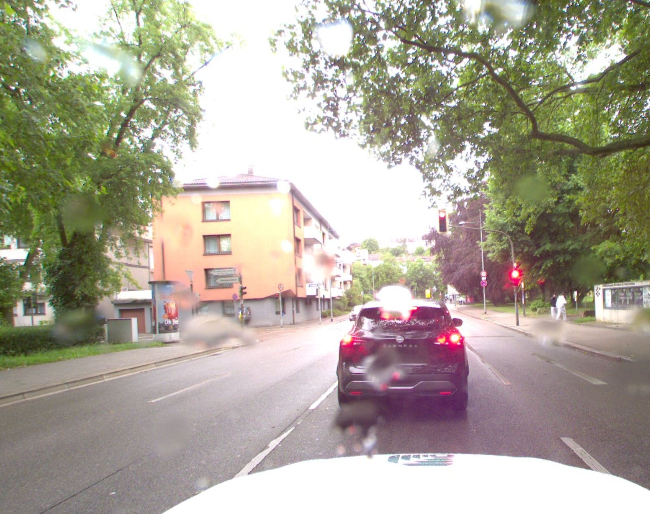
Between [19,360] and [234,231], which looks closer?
[19,360]

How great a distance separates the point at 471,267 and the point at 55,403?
149ft

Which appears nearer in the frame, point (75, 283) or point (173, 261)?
point (75, 283)

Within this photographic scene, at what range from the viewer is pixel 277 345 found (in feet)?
58.4

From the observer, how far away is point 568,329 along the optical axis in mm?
15950

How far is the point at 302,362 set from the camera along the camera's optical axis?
37.2 feet

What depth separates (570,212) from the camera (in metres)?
29.2

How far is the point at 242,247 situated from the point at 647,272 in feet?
116

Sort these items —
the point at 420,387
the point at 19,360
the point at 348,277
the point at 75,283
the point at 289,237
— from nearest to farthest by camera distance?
the point at 420,387 < the point at 19,360 < the point at 75,283 < the point at 289,237 < the point at 348,277

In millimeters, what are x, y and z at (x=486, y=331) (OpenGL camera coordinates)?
(8038, -3602, -18811)

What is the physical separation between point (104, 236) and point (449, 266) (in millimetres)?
45075

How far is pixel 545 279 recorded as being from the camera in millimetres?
30596

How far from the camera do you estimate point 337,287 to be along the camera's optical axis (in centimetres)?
5600

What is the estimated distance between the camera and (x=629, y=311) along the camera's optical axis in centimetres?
1474

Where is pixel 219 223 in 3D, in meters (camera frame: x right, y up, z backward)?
(-8.32, 2.56, -36.97)

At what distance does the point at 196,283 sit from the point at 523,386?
33.2 m

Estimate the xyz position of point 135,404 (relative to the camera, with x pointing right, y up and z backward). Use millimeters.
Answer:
(-3187, -2565, -7742)

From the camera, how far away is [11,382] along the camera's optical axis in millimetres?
10832

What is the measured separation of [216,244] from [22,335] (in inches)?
805

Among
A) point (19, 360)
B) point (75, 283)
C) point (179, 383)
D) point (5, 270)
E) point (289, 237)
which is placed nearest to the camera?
point (179, 383)

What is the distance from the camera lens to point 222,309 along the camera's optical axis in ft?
120

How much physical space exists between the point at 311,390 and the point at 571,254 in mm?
28821

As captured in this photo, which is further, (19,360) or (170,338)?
(170,338)
